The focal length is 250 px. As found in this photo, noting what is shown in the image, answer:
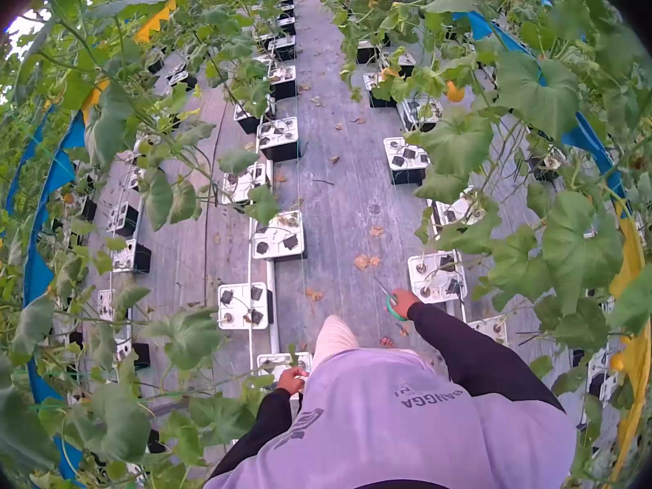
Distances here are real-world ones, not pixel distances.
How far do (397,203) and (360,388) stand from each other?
1.44 metres

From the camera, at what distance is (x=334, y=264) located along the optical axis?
154.4cm

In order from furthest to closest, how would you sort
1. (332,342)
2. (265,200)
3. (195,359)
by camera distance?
(265,200) > (332,342) > (195,359)

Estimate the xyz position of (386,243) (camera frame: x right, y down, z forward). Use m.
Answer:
(0.376, -0.008, 1.537)

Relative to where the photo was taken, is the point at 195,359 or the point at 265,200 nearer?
the point at 195,359

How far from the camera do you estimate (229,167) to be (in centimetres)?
84.9

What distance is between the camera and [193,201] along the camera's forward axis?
2.509 feet

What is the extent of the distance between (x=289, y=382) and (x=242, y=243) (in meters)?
1.21

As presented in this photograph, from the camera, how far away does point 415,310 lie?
0.56m

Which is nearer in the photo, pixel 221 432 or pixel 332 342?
pixel 221 432

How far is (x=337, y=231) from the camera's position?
1.61m

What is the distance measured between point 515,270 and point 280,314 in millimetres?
1320

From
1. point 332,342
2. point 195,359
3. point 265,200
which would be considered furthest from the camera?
point 265,200

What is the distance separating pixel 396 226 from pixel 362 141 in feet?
2.43

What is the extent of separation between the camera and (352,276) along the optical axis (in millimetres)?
1501

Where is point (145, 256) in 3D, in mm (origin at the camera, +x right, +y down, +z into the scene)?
(-1583, 86, 1783)

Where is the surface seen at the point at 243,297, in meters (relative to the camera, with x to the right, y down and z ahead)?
(-0.461, 0.292, 1.325)

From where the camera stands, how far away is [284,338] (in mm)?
1429

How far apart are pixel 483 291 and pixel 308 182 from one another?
4.381 feet

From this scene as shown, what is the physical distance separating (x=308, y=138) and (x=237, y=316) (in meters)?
1.41

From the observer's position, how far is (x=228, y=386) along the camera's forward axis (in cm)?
89.2

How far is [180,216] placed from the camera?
0.79 m
